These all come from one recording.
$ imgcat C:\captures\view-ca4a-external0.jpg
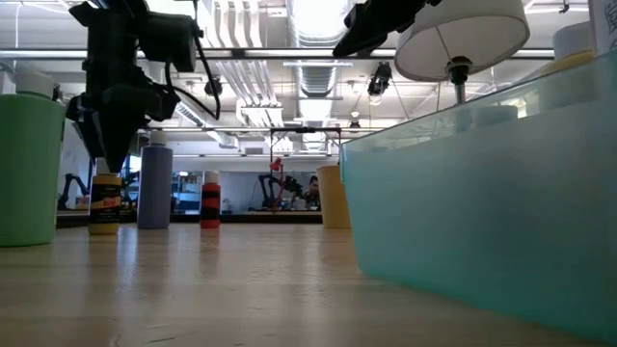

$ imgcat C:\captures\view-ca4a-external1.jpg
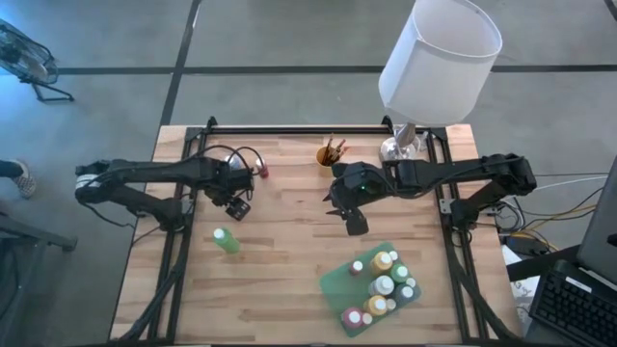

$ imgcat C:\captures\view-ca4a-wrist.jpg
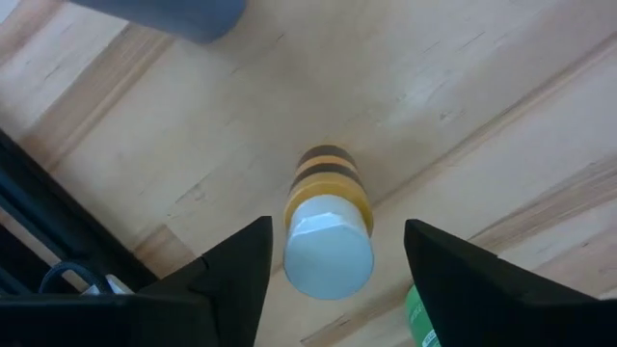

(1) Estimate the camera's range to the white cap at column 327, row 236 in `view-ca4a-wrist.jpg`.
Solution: About 0.09 meters
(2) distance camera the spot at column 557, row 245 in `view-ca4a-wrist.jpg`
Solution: About 0.19 meters
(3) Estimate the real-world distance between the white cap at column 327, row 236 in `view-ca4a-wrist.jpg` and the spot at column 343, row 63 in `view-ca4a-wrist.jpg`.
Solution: About 0.11 meters
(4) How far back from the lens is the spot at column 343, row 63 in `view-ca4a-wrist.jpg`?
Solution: About 0.17 meters
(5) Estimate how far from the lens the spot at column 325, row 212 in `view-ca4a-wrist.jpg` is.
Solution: About 0.09 meters
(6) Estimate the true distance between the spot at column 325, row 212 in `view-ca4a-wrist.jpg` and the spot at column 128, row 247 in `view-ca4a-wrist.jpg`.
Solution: About 0.17 meters
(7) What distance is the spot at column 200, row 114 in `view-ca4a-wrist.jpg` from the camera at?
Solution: About 0.18 meters
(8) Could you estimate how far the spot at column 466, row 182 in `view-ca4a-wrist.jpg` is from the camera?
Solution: About 0.18 meters
